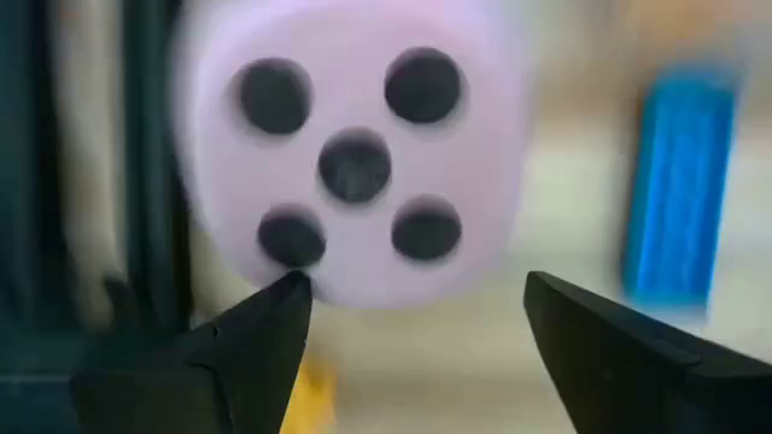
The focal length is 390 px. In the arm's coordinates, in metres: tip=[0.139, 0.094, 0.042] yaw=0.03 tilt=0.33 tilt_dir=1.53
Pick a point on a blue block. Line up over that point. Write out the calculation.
Blue block: pixel (690, 106)
Spot straight below the gripper: (424, 288)
Offset right in the image ≈ 0.112 m
Offset up in the image ≈ 0.064 m
Image right, in the arm's axes = (cos(yaw), sin(yaw)) = (cos(0.03), sin(0.03)) = (1.000, 0.030)
Image up, in the arm's axes = (-sin(yaw), cos(yaw)) = (-0.030, 1.000)
Move = offset right * image right + offset up * image up = 0.112 * (1.000, 0.030) + 0.064 * (-0.030, 1.000) = (0.110, 0.067) m
Goal = tip + move = (0.139, 0.094) + (0.110, 0.067) = (0.249, 0.161) m
Distance to move = sqrt(0.110^2 + 0.067^2) = 0.129 m
Already lined up (within 0.02 m)? 0.129 >= 0.02, so no
